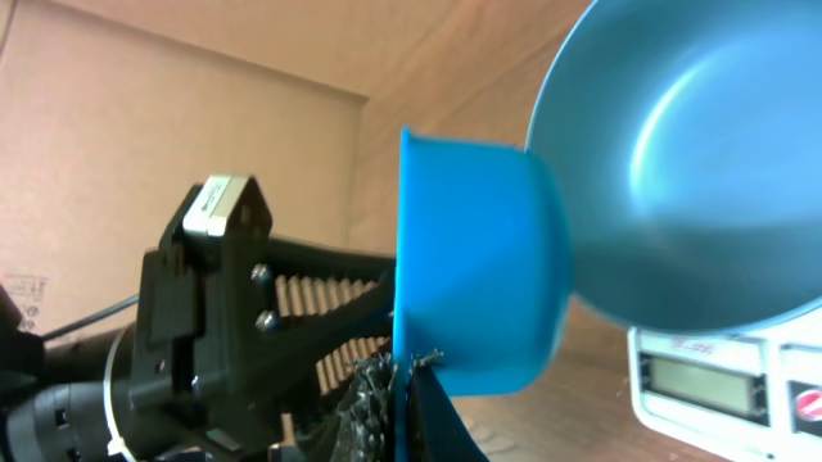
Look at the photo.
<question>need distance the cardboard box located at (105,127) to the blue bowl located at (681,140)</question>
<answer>The distance is about 0.822 m.</answer>
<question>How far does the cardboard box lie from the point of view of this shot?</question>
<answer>The camera is 0.699 m from the cardboard box.</answer>
